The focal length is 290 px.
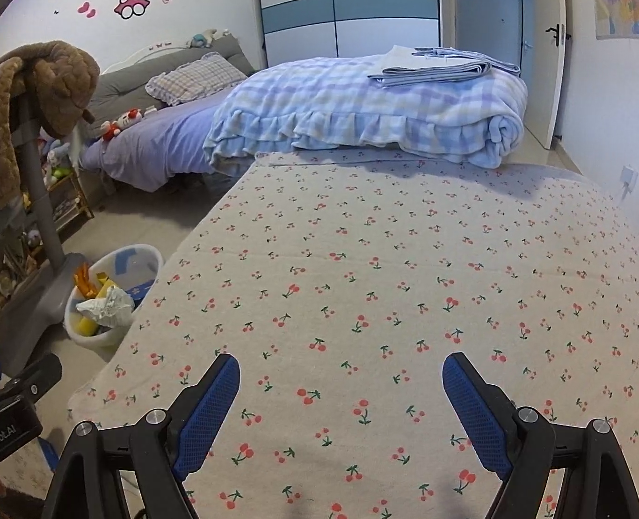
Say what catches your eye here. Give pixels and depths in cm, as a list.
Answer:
- cherry-print tablecloth [410, 286]: 26.7 cm
- blue checked quilt [368, 105]: 44.4 cm

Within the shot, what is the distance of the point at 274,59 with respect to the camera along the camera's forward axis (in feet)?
7.751

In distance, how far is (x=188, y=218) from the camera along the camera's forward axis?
106.6 cm

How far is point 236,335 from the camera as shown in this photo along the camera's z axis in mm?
245

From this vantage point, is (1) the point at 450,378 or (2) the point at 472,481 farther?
(2) the point at 472,481

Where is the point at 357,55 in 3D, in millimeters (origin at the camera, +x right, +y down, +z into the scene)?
(280, -1762, 2012)

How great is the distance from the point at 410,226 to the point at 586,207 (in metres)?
0.367

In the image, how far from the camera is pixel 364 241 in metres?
0.327

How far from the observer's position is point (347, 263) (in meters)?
0.302

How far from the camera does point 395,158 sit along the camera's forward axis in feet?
1.563

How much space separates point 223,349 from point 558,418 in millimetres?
288

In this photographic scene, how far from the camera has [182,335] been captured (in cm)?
25.0

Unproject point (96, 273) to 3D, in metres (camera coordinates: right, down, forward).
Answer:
(-0.368, 0.014, 0.370)

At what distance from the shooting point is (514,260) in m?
0.276

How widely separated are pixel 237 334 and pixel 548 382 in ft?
0.902

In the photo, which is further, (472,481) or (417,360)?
(417,360)

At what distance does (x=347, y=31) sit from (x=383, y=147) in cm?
225.3

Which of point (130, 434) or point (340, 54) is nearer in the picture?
point (130, 434)
